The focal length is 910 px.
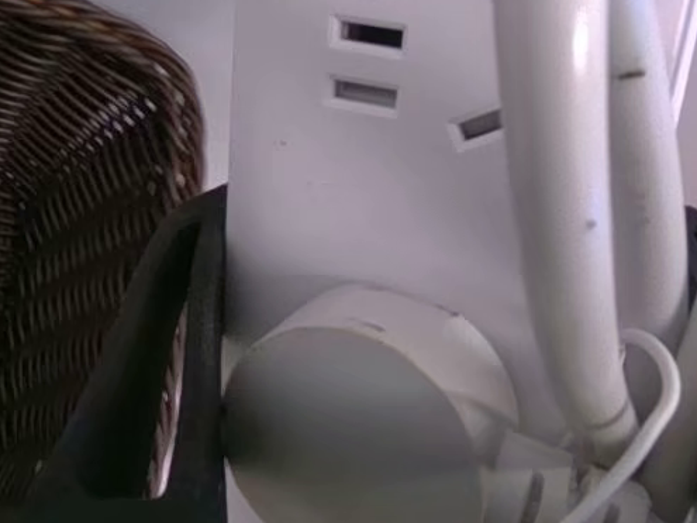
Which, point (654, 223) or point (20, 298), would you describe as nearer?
point (654, 223)

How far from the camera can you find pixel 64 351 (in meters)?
0.326

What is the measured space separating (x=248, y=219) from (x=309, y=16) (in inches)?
1.03

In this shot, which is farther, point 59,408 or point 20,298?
point 20,298

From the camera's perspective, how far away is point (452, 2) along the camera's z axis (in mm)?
98

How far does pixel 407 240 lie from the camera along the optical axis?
0.108 meters

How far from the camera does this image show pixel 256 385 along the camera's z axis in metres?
0.107

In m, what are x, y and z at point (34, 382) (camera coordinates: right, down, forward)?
(-0.114, 0.044, 0.333)

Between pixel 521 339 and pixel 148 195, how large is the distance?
237mm

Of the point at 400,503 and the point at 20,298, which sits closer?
the point at 400,503

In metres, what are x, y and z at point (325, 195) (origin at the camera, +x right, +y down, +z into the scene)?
(-0.003, -0.008, 0.110)

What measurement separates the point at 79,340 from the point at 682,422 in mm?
259

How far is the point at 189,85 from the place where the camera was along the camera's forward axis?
33.2cm

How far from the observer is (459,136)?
102 millimetres

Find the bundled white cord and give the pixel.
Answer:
(585, 155)

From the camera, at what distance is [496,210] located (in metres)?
0.103

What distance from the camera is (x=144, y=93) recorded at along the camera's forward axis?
0.332 meters
